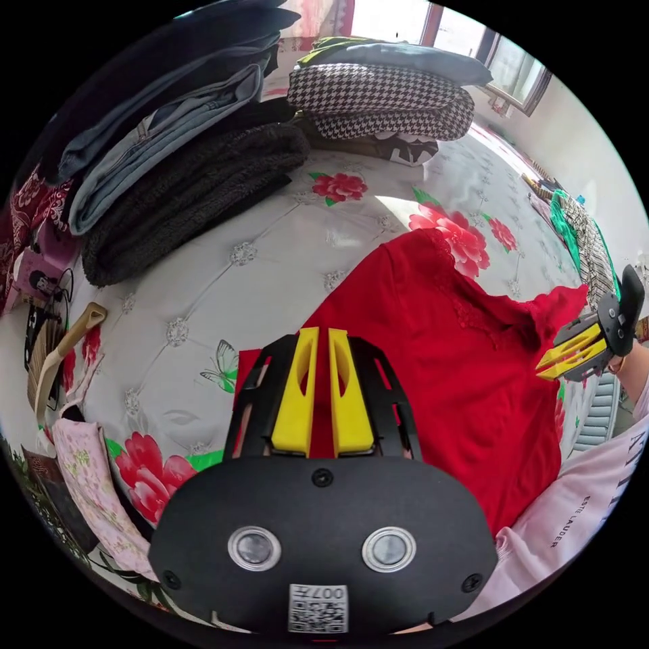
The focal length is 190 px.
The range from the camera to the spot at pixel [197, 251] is 20.2 centimeters.
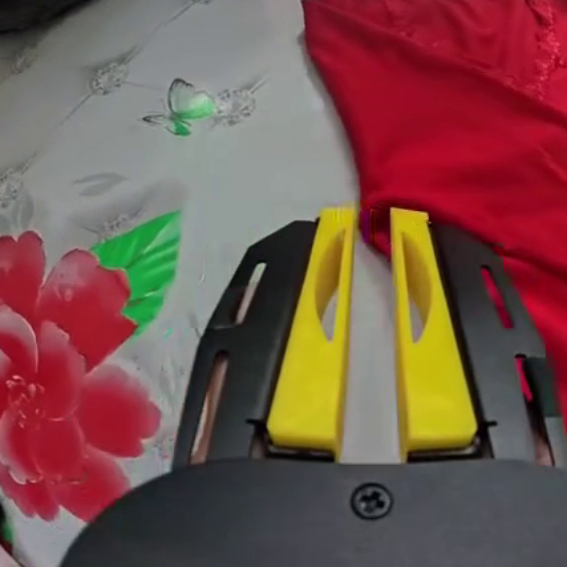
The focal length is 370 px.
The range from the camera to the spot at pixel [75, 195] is 25.0 centimeters.
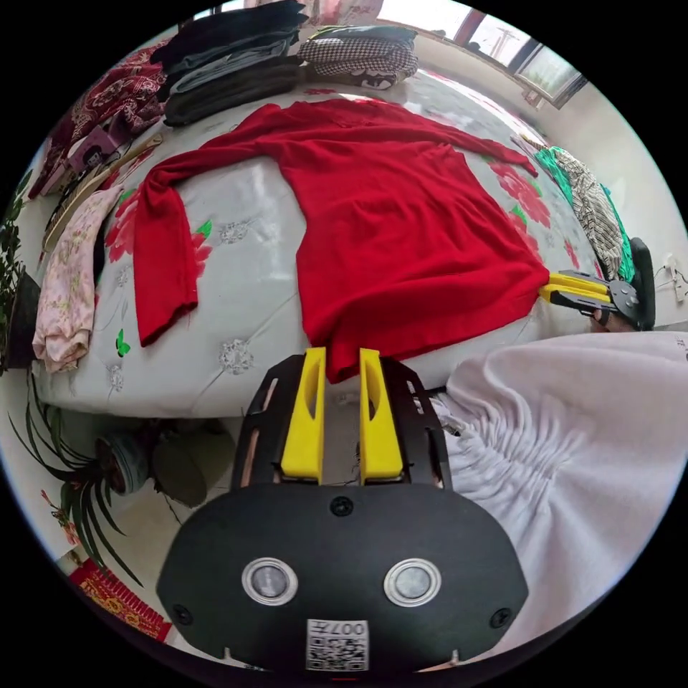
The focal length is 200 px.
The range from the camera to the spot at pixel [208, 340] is 17.2 centimeters.
